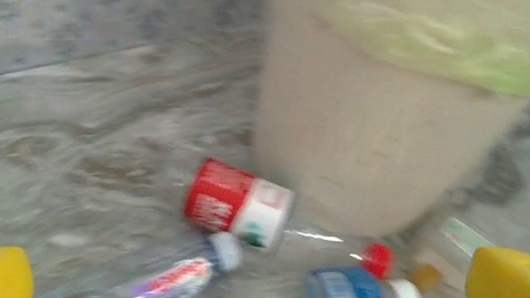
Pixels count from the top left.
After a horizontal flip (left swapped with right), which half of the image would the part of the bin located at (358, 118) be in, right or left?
Left
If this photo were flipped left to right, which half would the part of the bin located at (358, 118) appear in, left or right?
Left
